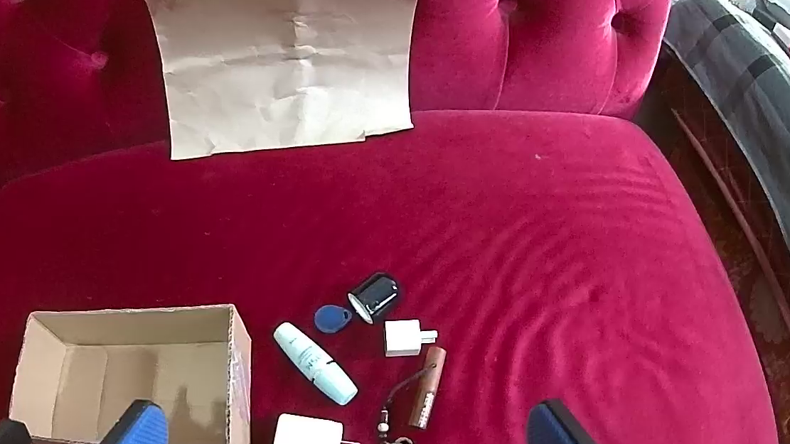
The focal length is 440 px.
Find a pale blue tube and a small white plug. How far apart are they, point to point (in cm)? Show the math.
Pale blue tube: at (316, 364), depth ≈ 35.9 cm
Small white plug: at (407, 339), depth ≈ 36.4 cm
Difference across the image ≈ 7.8 cm
Depth difference = 36.4 - 35.9 = 0.5 cm
Straight-line distance = √(difference across the image² + depth difference²) = √(7.8² + 0.5²) = 7.8 cm
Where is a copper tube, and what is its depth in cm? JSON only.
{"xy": [428, 386], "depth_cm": 35.4}
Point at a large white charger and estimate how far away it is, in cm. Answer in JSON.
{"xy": [309, 443], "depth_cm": 32.5}
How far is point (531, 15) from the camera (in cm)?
47.3
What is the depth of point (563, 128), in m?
0.535
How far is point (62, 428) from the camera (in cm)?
33.6
